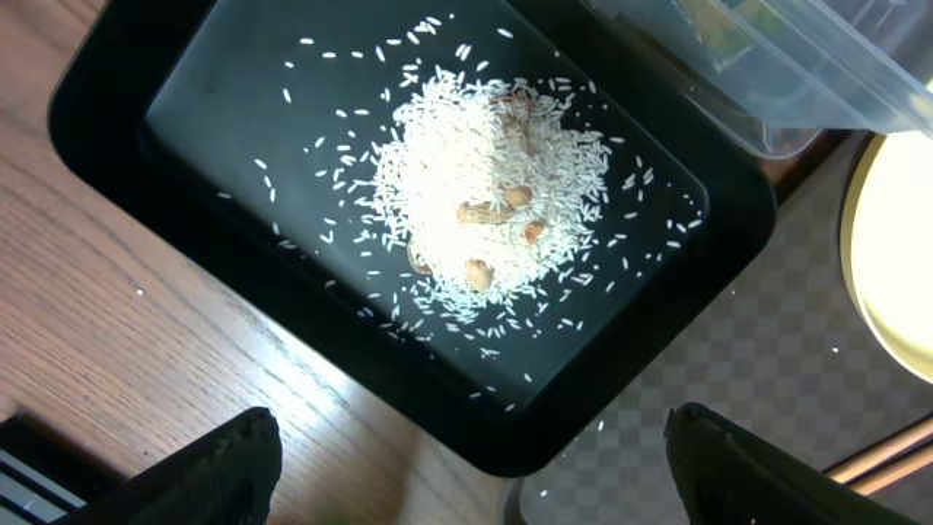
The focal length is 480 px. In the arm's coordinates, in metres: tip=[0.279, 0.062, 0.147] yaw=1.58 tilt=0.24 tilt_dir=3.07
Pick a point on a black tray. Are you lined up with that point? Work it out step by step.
Black tray: at (164, 129)
Going straight down, the gripper lands at: (462, 264)
Error right in the picture ≈ -0.148 m
Error up in the picture ≈ 0.065 m
Picture right, in the arm's axes = (cos(yaw), sin(yaw)) = (cos(1.58), sin(1.58)) = (-0.009, 1.000)
Picture up, in the arm's axes = (-sin(yaw), cos(yaw)) = (-1.000, -0.009)
Move = error right × picture right + error up × picture up = -0.148 × (-0.009, 1.000) + 0.065 × (-1.000, -0.009) = (-0.064, -0.149) m
New position = tip + move = (0.279, 0.062) + (-0.064, -0.149) = (0.215, -0.087) m
Length of the move = √((-0.064)² + (-0.149)²) = 0.162 m
Lined up (within 0.02 m)? 0.162 ≥ 0.02, so no
